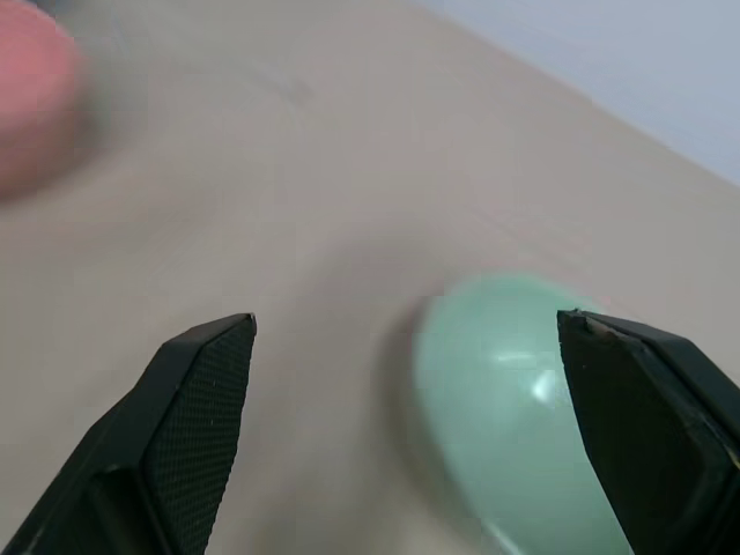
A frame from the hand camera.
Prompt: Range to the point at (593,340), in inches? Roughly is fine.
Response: 3 inches

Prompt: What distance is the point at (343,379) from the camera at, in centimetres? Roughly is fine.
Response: 21 centimetres

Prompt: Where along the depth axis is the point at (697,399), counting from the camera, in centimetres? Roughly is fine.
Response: 6 centimetres

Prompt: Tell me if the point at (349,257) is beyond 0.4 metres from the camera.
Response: no

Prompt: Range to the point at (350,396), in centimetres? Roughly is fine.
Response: 20 centimetres

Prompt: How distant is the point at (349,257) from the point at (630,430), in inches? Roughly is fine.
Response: 8 inches

